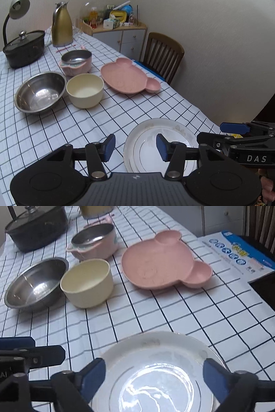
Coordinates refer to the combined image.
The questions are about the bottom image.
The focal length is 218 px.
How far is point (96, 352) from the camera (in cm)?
35.5
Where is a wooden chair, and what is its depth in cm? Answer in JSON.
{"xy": [274, 208], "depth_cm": 87.0}
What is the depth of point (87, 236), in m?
0.57
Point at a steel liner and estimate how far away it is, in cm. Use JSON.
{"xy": [95, 242], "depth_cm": 48.8}
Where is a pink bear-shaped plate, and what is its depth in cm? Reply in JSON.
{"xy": [164, 264], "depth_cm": 48.5}
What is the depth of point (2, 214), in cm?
92.6
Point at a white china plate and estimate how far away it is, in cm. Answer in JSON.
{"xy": [157, 370], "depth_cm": 30.7}
